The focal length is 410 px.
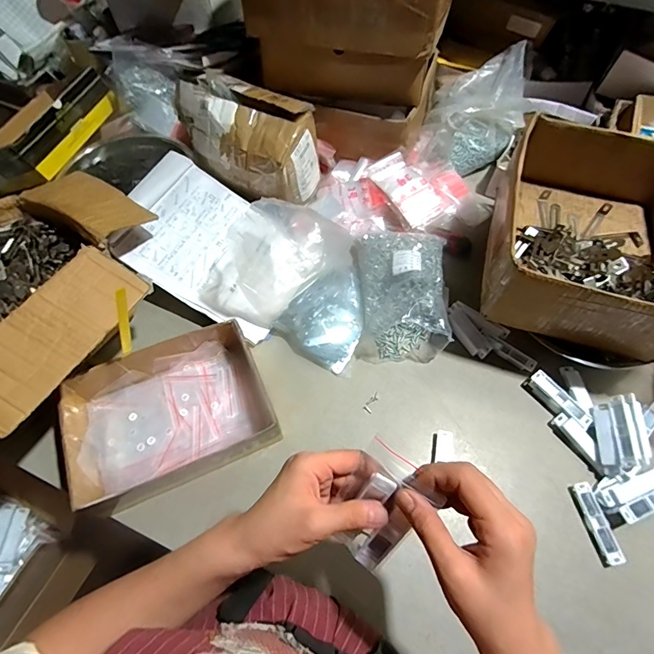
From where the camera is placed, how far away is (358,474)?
35.4 cm

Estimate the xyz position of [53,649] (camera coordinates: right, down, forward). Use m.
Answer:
(-0.218, 0.257, 0.323)

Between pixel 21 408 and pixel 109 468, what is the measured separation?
137 mm

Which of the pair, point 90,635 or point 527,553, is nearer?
point 527,553

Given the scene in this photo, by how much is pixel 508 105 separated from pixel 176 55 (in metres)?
0.624

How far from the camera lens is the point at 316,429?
576 mm

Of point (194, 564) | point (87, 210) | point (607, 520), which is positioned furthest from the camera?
point (87, 210)

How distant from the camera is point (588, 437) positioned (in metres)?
0.554

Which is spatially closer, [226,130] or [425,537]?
[425,537]

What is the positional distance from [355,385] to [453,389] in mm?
147

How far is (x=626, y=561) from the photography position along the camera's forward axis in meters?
0.482

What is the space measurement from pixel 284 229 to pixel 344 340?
7.60 inches

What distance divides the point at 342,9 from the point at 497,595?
2.372ft

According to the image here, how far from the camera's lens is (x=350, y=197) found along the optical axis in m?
0.751

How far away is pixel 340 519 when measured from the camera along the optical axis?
330 millimetres

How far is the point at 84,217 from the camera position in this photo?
0.562 metres

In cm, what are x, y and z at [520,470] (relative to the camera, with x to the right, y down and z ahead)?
(26.3, 19.5, 55.2)

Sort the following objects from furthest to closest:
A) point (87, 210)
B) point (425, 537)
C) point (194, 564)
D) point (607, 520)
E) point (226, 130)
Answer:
point (226, 130), point (87, 210), point (607, 520), point (194, 564), point (425, 537)

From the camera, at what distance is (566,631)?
1.525 feet

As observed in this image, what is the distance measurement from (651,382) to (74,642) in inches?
29.83

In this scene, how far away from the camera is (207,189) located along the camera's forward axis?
0.700 meters

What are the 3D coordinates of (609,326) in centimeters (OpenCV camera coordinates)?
(35.2, -0.1, 50.4)

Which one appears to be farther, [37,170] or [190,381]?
[37,170]
